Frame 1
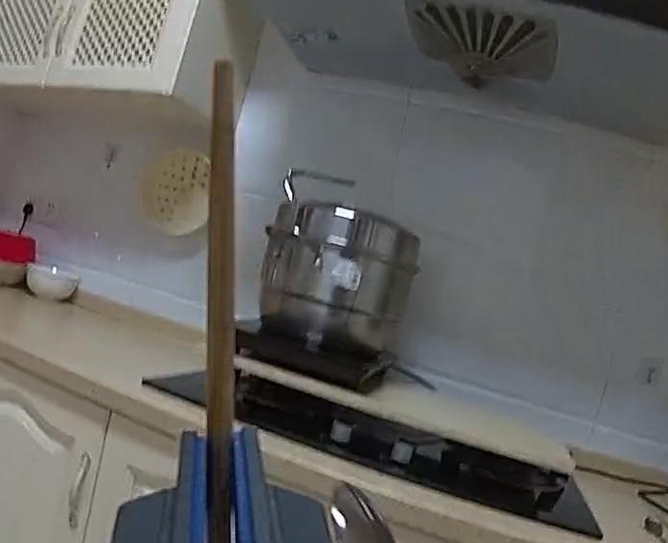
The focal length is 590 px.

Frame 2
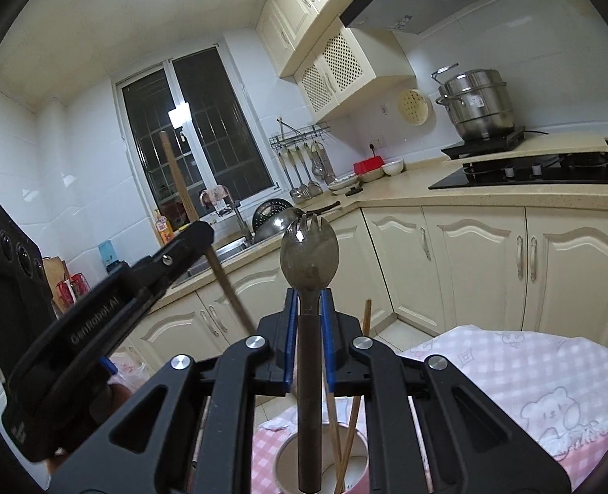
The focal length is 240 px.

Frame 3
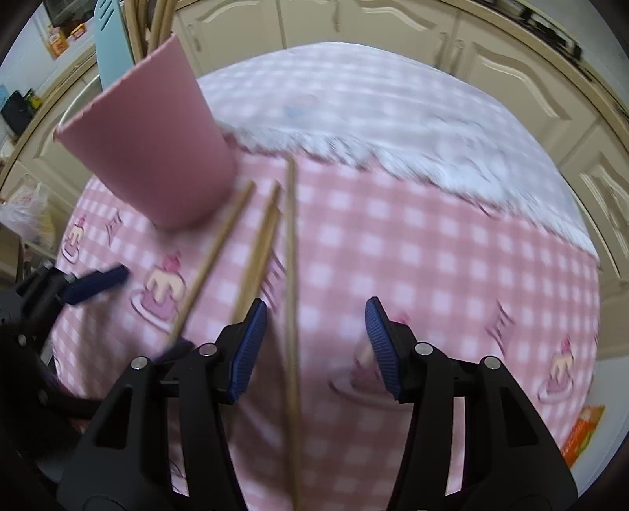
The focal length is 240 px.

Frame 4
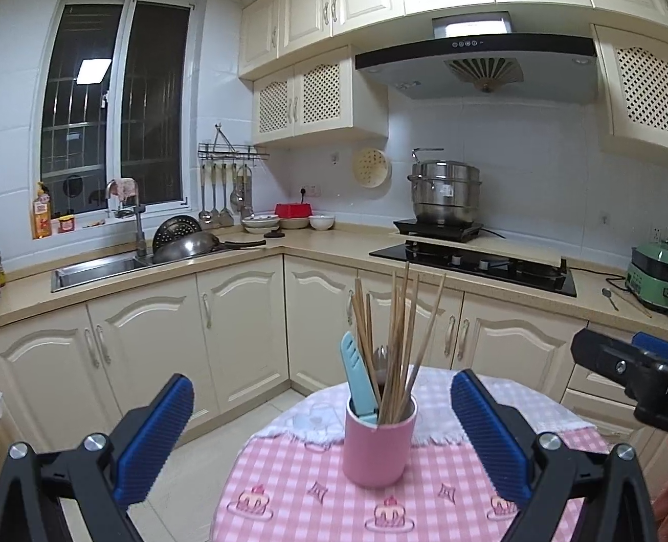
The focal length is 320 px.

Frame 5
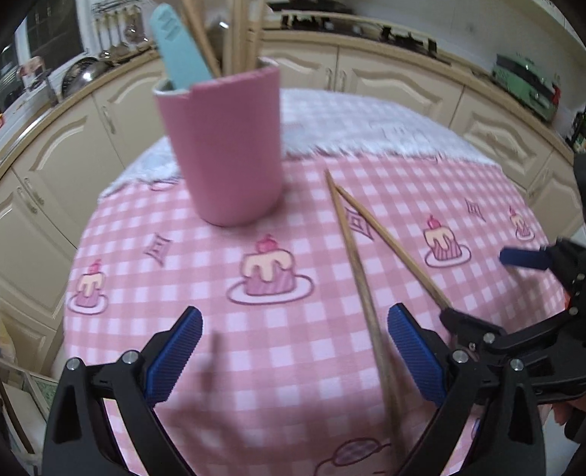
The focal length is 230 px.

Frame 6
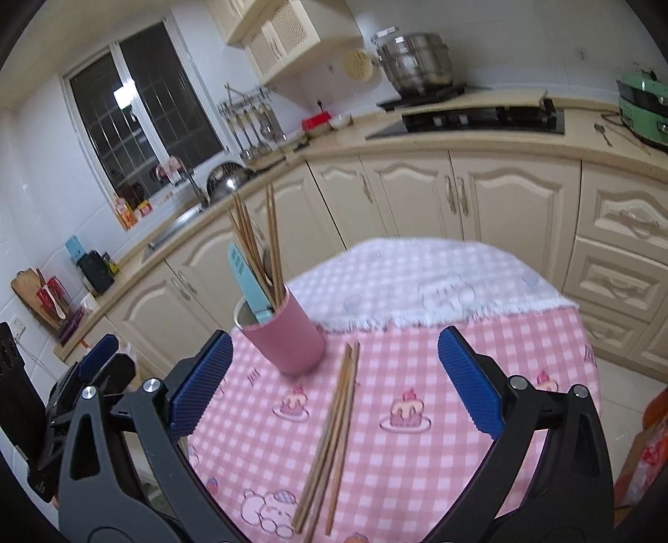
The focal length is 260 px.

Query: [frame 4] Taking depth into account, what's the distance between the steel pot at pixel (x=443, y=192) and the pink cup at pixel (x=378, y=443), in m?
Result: approximately 1.0m
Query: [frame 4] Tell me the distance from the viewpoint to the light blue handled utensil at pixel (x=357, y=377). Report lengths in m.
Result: approximately 0.3m
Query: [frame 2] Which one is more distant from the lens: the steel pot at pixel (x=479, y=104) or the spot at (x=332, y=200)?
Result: the spot at (x=332, y=200)
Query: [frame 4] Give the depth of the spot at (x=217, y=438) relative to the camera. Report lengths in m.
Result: approximately 1.2m
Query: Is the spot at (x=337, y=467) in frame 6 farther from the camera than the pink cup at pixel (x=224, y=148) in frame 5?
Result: yes
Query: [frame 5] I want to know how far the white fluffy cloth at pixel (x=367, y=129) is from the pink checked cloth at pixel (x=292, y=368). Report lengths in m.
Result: approximately 0.3m
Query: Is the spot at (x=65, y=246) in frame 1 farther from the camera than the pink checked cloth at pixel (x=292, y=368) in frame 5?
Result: yes
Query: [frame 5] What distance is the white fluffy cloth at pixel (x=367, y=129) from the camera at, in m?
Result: approximately 0.3m
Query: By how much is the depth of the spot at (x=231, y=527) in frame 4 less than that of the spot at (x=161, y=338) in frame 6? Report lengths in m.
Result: 0.8m
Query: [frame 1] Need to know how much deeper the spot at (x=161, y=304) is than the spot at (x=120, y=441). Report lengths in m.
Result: approximately 0.6m
